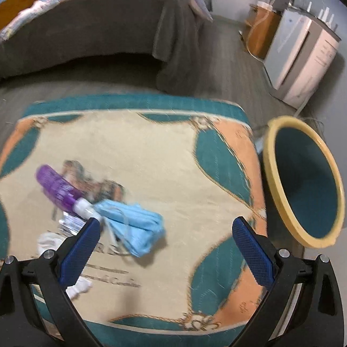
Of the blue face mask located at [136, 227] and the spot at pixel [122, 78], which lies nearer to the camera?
blue face mask located at [136, 227]

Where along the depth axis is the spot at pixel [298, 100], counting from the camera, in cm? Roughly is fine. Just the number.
68

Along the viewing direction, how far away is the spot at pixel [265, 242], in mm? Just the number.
76

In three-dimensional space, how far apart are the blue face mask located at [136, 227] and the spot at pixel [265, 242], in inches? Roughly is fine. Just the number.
5

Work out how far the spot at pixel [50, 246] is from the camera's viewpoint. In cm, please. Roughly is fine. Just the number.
16

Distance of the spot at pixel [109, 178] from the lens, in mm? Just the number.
217

